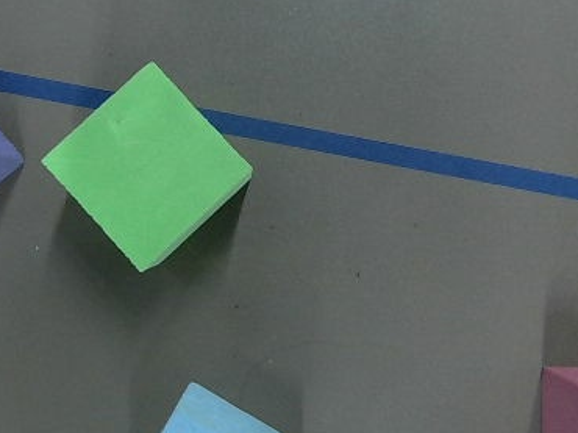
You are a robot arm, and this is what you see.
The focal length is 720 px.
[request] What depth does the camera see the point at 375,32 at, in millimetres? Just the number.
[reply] 347
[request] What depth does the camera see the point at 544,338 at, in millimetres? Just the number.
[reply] 349
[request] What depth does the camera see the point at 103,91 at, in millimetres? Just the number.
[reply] 342
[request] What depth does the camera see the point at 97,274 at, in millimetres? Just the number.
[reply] 341
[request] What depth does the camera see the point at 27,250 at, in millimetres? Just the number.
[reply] 340
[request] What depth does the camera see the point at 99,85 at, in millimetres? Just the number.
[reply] 342
